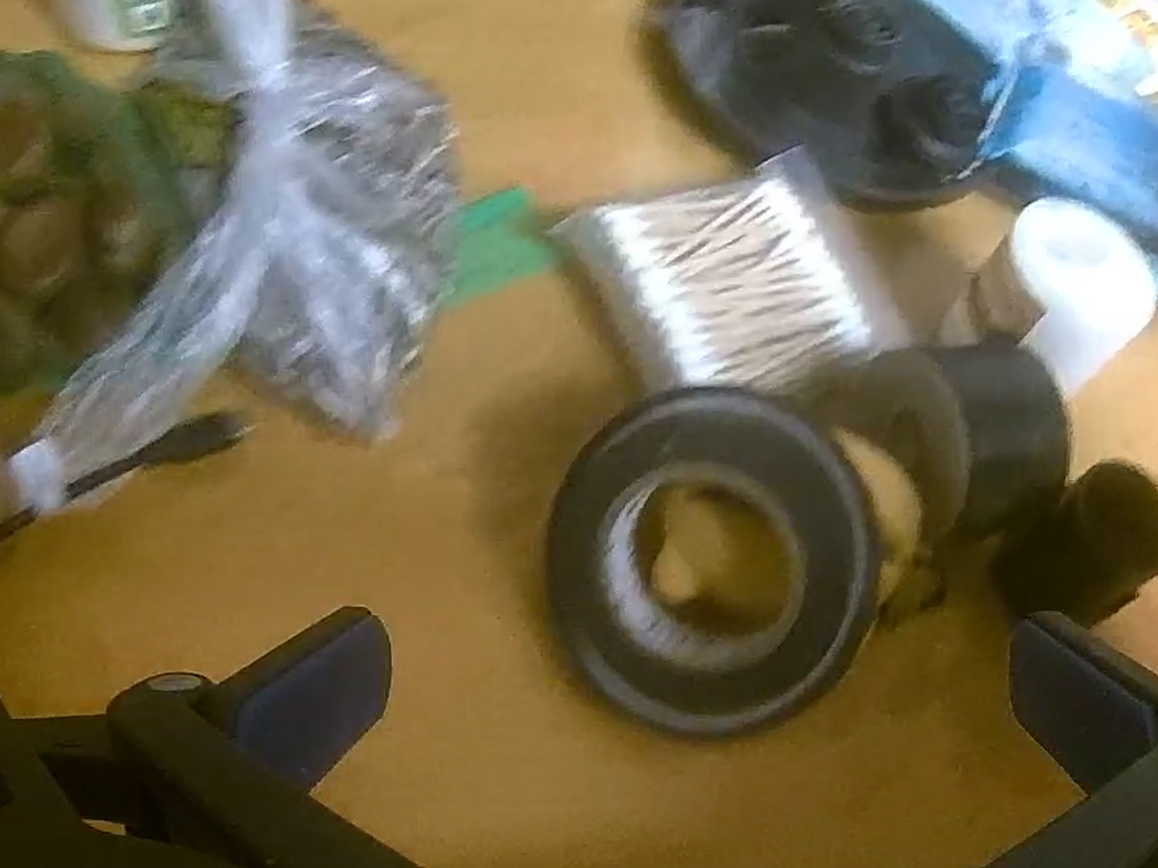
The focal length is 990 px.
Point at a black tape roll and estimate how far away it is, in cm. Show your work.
Location: (670, 673)
Endpoints: (713, 389), (713, 735)
Apparent size = 735 − 389 = 346 px
Physical size ≈ 7.5 cm
Distance from the camera = focal length × physical size / apparent size = 990 × 7.5 / 346 = 21.5 cm
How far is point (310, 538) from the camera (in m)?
0.22
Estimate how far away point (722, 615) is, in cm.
21.6
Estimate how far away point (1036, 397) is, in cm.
22.8
